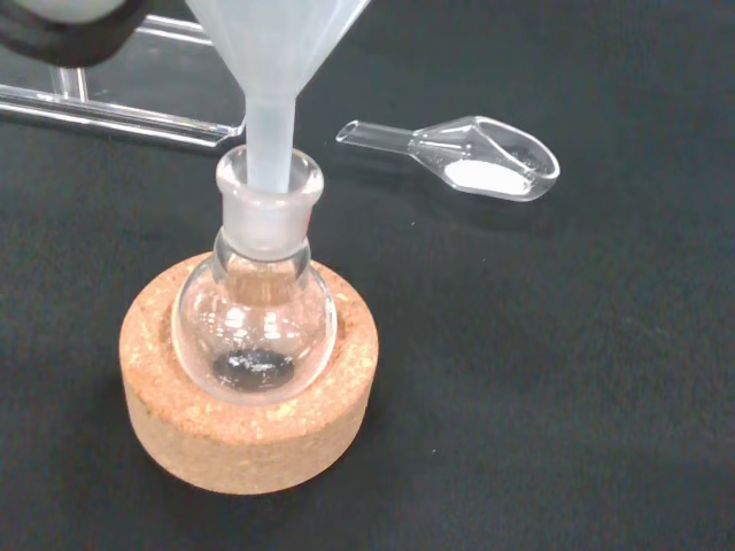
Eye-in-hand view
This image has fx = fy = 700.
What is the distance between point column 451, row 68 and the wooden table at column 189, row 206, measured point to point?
not in this picture
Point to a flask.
column 256, row 320
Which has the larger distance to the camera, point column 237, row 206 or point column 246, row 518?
point column 246, row 518
